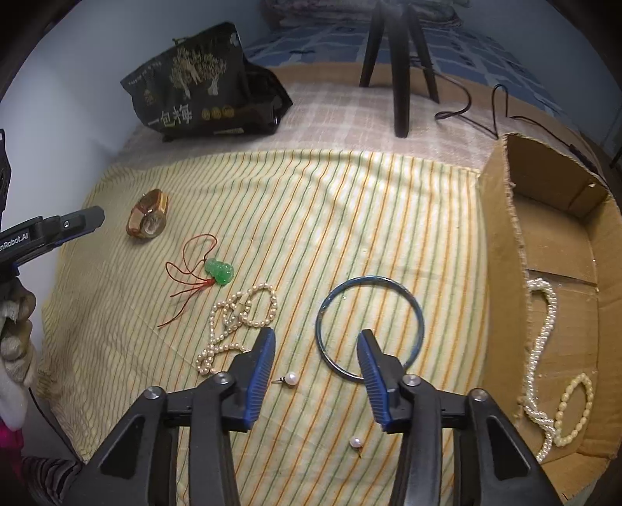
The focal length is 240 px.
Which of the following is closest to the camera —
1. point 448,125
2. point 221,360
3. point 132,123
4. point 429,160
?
point 221,360

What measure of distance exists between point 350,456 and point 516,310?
0.433 ft

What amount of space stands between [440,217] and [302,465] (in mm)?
208

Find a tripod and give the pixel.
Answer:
(400, 70)

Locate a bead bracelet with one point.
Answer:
[575,409]

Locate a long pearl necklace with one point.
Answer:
[542,335]

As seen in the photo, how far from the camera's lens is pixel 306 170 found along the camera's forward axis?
0.20 meters

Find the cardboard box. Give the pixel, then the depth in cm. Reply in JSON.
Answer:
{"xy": [502, 218], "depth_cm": 11.0}

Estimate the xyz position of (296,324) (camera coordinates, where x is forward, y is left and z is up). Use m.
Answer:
(0.158, 0.011, -0.036)

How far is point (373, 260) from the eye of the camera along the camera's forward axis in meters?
0.17

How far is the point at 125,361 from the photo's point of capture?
0.567 feet

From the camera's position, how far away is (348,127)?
0.23 metres

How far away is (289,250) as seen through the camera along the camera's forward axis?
0.589ft

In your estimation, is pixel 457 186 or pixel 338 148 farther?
pixel 338 148

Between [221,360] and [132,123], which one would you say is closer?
[221,360]

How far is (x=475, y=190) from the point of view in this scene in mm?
169

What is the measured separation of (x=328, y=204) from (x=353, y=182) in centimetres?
3.0

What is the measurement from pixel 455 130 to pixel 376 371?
0.27 metres

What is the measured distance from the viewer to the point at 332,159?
0.663ft

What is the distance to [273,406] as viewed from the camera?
14.1cm

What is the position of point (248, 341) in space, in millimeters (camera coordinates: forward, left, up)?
(160, 45, -50)

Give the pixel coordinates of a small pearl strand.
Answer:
[237,319]

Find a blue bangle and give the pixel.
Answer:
(369, 327)
